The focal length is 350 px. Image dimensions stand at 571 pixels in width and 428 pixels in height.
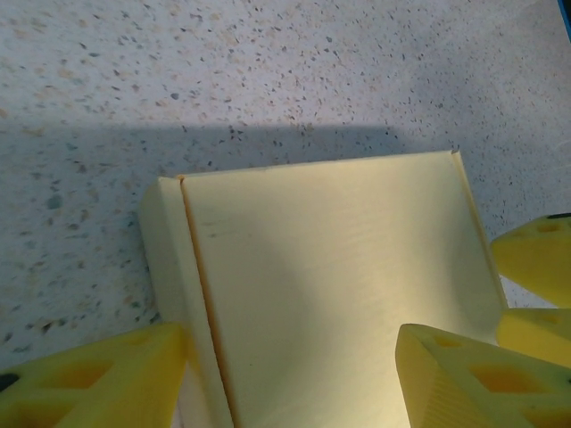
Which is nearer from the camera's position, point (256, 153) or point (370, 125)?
point (256, 153)

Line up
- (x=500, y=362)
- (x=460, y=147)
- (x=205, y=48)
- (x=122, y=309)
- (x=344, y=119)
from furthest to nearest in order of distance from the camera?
(x=460, y=147) → (x=344, y=119) → (x=205, y=48) → (x=122, y=309) → (x=500, y=362)

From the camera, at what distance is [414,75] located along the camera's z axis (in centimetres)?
25.2

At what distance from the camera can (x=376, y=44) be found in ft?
0.767

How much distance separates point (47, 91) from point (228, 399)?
0.385 ft

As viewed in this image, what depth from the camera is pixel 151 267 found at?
12.1 centimetres

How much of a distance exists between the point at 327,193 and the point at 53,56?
0.110m

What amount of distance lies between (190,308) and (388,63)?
0.215 meters

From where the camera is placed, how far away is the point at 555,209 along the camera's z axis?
34.1 cm

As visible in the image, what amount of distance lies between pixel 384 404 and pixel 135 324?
89 mm

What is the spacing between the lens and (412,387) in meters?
0.082

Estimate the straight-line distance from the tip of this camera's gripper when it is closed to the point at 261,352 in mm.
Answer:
10

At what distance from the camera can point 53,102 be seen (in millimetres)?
120

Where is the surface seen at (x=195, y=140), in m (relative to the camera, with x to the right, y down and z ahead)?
(-0.038, -0.031, 0.146)

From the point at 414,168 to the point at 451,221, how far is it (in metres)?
0.031

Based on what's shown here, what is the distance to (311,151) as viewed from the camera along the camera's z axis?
0.592 ft

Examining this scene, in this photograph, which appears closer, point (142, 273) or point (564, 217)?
point (142, 273)

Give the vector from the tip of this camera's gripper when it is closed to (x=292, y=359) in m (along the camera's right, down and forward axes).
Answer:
(0.001, 0.009, 0.009)

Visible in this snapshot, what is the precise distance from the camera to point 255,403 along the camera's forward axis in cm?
9.3

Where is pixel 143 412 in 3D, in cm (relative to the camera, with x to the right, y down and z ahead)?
(-2.9, 4.0, 7.0)

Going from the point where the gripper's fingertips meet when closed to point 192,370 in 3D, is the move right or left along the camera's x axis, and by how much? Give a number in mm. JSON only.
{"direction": "left", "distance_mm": 27}

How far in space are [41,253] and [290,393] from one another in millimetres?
88

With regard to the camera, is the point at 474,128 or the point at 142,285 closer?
the point at 142,285

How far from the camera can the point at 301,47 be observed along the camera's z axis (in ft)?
0.633

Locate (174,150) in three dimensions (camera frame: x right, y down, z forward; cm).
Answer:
(-4.5, -2.6, 14.0)

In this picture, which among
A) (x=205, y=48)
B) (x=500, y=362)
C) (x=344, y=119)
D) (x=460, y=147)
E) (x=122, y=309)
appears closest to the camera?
(x=500, y=362)

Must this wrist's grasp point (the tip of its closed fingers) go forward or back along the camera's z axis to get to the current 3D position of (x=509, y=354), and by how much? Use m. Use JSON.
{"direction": "back", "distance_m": 0.022}
